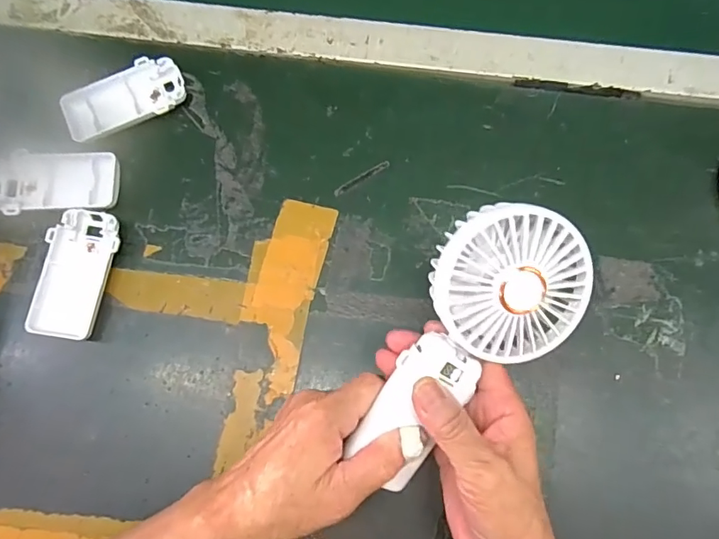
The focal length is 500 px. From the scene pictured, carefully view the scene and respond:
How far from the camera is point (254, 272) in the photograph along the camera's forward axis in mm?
386

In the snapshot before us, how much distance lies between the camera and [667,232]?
37.6cm

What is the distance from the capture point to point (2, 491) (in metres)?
0.354

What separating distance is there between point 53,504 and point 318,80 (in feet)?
1.205

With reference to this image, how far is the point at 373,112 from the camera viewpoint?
0.412 meters

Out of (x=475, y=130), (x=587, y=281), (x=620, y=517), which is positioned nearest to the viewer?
(x=587, y=281)

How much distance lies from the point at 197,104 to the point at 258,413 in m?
0.257

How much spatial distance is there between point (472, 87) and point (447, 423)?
28.1 centimetres

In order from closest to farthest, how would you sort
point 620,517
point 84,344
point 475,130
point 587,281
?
point 587,281, point 620,517, point 84,344, point 475,130

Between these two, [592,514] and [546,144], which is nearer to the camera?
[592,514]

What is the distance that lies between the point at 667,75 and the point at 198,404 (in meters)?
0.454

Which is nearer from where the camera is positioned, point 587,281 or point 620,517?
point 587,281

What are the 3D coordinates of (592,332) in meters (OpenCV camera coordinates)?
(0.174, 0.047, 0.359)

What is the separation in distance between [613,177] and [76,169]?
42.3 centimetres

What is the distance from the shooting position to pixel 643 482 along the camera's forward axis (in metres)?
0.335

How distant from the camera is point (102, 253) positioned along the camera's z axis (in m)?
0.385

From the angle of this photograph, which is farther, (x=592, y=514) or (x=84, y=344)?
(x=84, y=344)

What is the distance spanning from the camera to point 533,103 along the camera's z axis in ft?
1.335

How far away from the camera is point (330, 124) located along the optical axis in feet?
1.350

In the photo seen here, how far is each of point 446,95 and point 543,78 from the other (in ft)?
0.272

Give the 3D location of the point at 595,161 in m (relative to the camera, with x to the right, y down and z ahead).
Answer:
(0.193, -0.089, 0.393)

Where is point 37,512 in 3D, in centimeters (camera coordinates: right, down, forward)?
(-21.7, 16.5, 35.0)

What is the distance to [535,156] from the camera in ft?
1.308
